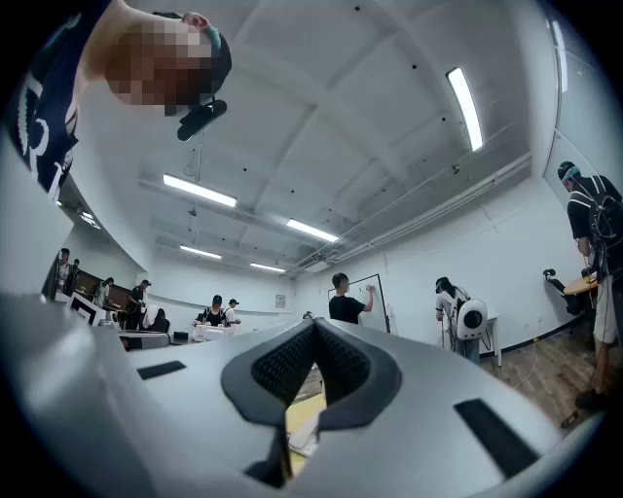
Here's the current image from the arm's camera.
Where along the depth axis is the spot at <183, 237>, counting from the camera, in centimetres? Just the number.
391.8
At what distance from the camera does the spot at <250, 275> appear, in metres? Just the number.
5.719
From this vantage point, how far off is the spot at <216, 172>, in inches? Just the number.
102.4
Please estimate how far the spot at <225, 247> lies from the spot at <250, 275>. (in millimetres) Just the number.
1692
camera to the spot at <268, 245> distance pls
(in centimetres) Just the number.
496.2
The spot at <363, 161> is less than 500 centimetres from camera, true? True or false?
true
